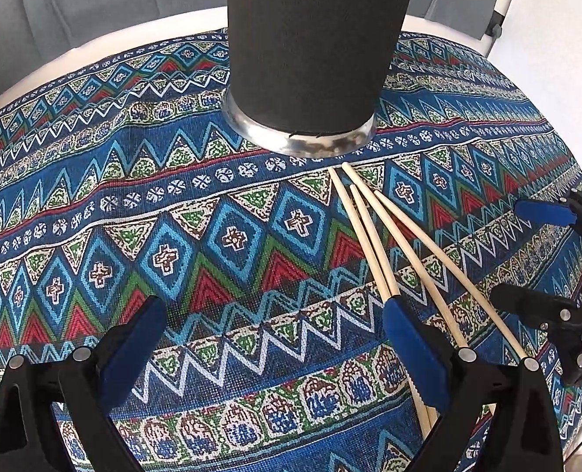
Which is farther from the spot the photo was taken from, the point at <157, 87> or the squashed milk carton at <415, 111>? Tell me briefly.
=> I can't spot any squashed milk carton.
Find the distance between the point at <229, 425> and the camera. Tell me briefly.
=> Approximately 9.4 centimetres.
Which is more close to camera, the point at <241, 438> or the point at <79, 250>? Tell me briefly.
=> The closer one is the point at <241, 438>.
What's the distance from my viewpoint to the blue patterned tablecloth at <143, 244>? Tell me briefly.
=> The blue patterned tablecloth at <143, 244> sits about 12.7 centimetres away.
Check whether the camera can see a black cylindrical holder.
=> yes
